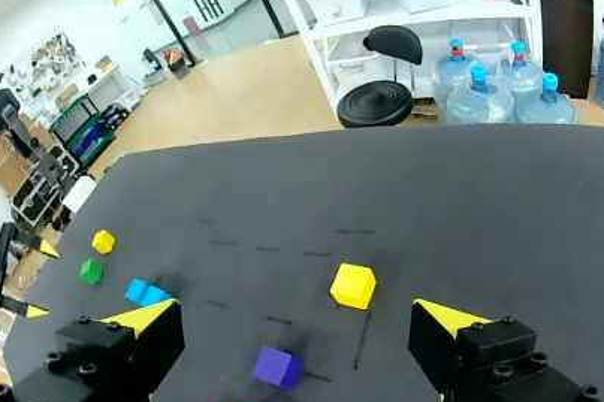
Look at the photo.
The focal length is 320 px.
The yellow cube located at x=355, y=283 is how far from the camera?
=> 27.4 cm.
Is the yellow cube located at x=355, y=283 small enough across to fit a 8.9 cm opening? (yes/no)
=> Yes.
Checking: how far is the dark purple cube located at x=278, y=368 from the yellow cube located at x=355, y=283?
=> 10.2 cm.
